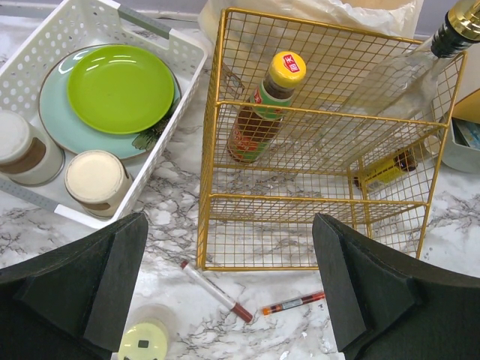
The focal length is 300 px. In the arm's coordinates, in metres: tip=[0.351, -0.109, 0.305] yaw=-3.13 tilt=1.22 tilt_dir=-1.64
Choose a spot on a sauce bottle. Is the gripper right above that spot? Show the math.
Sauce bottle: pixel (257, 125)
Where the gripper would land: (203, 254)
Gap right in the picture ~ 0.053 m
Gap up in the picture ~ 0.137 m
Picture right, in the arm's axes = (cos(yaw), sin(yaw)) = (cos(-3.13), sin(-3.13)) = (-1.000, -0.012)
Picture up, in the arm's axes = (-sin(yaw), cos(yaw)) = (0.012, -1.000)
Move = gap right * picture right + gap up * picture up = 0.053 * (-1.000, -0.012) + 0.137 * (0.012, -1.000) = (-0.051, -0.138) m
Goal = tip + move = (0.351, -0.109) + (-0.051, -0.138) = (0.300, -0.247) m
Length of the move = sqrt((-0.051)**2 + (-0.138)**2) = 0.147 m
Lined up (within 0.02 m)? 0.147 >= 0.02, so no
